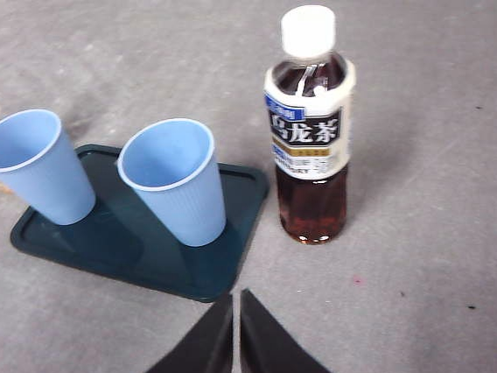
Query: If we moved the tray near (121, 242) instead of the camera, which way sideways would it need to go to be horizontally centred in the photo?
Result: right
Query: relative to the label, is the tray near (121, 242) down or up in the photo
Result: down
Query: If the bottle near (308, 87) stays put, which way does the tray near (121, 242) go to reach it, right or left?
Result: right
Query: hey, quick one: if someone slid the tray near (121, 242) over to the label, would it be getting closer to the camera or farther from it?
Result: closer
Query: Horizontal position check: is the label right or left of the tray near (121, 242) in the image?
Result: right
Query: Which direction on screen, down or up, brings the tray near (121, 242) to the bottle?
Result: up
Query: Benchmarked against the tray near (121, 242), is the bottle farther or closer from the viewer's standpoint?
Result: closer
